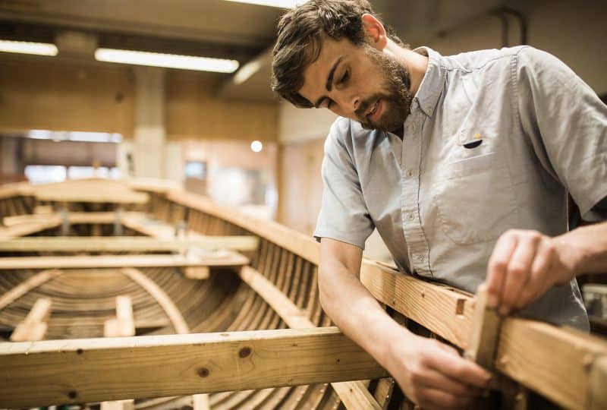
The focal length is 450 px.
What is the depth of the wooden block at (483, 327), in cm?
78.9
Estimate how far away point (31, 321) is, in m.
2.580
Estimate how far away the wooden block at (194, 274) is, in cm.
313.7
